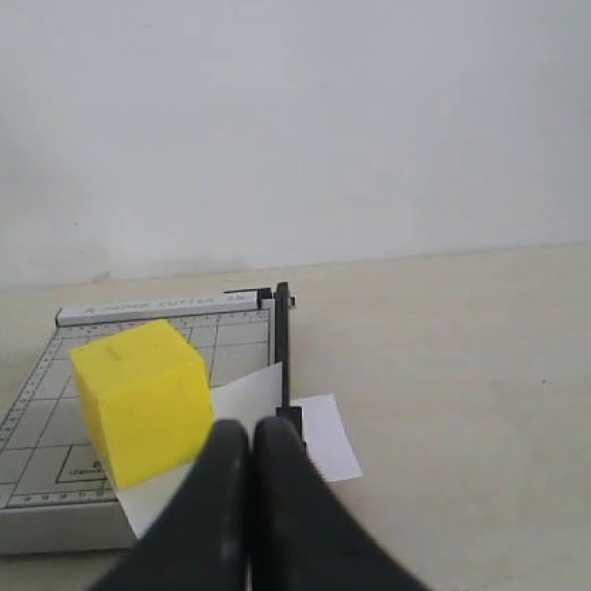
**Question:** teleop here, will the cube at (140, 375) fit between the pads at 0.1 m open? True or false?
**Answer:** true

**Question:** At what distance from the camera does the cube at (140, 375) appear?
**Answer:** ~0.374 m

